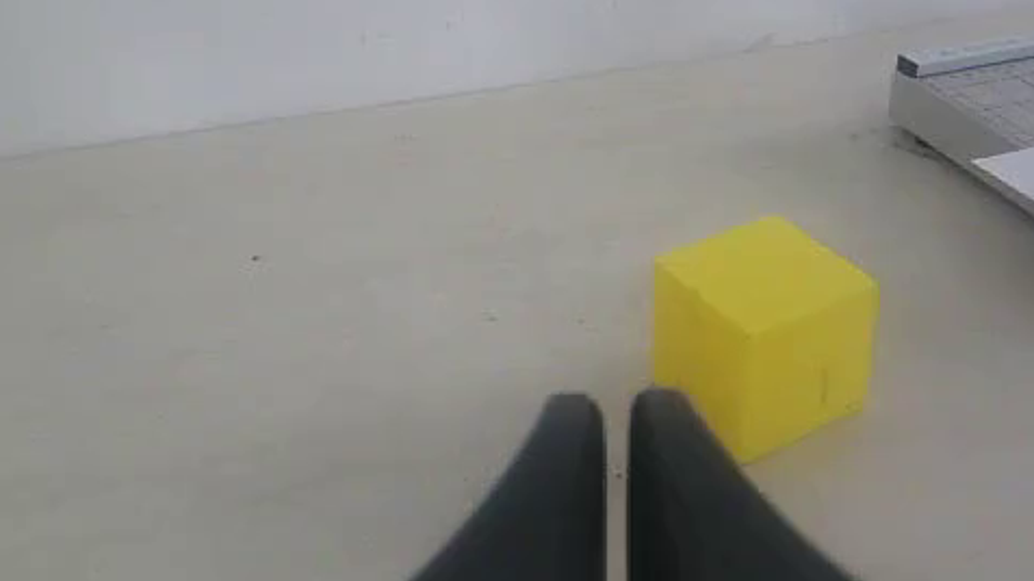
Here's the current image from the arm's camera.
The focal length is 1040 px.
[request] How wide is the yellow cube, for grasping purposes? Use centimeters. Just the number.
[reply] 9.3
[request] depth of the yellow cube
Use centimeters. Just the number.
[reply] 36.8
